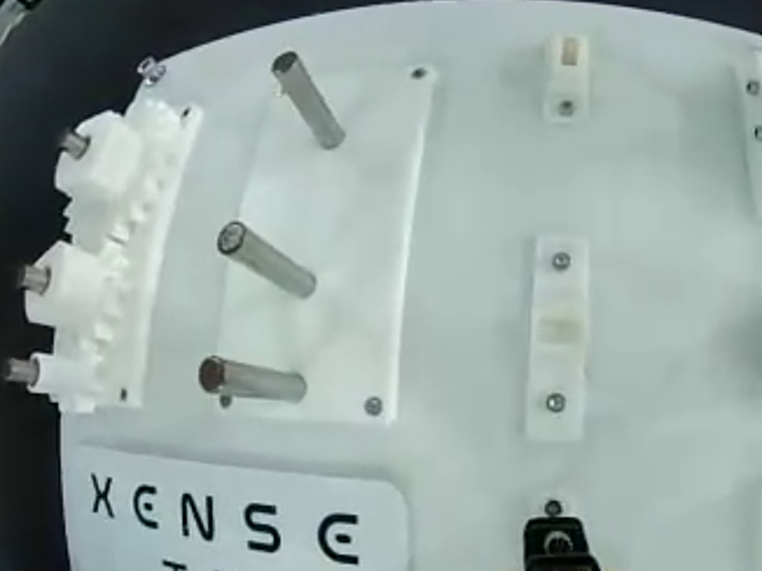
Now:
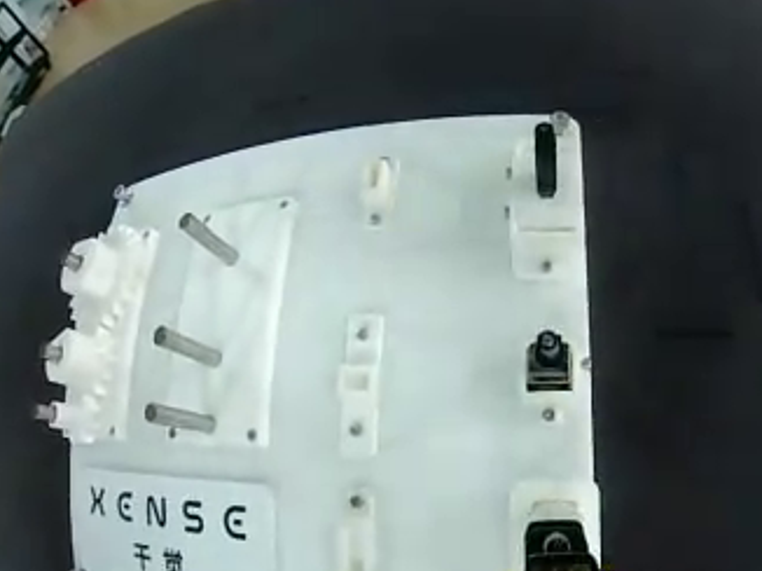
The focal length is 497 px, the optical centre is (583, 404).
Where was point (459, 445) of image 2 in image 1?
[696, 429]
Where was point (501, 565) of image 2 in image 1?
out of view
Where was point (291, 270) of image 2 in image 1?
[430, 164]
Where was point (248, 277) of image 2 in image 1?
[361, 169]
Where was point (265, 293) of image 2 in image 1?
[390, 194]
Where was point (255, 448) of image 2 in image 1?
[375, 425]
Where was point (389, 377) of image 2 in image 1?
[596, 330]
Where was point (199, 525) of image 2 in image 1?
[274, 540]
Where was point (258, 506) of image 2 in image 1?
[378, 515]
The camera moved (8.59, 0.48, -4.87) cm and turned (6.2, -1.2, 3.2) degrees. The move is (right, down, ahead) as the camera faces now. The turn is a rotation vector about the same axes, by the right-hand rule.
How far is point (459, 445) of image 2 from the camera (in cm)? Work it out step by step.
Same point in image 1: (696, 429)
Lens distortion: small
Without the rotation = (696, 429) rotated by (-6.2, 1.2, -3.2) degrees = (711, 477)
Parallax in x = 711 - 459 = 252 px
Pixels from centre = 711 - 583 = 128 px
Depth = (focal length × move right - pixels from centre × move ahead) / parallax = (497 × 8.59 - 128 × (-4.87)) / 252 = (4269.23 - (-623.36)) / 252 = 4892.59 / 252 = 19.4 cm
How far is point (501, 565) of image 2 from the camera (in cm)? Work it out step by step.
Same point in image 1: out of view, so can't triangulate
Depth ≈ 18.6 cm
